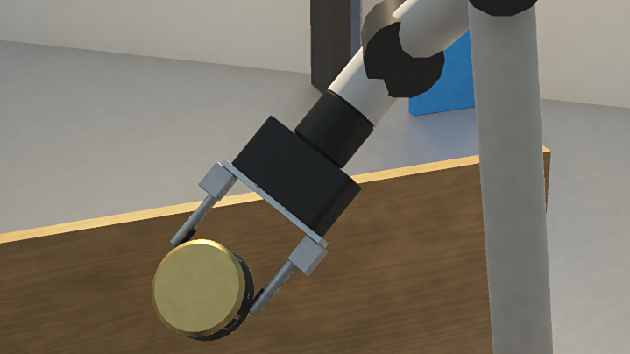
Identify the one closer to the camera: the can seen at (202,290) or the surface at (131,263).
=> The can seen at (202,290)
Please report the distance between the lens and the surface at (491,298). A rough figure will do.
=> Around 114 cm
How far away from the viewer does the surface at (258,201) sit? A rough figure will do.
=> Around 134 cm
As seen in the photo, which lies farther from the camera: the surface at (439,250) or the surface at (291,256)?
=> The surface at (439,250)
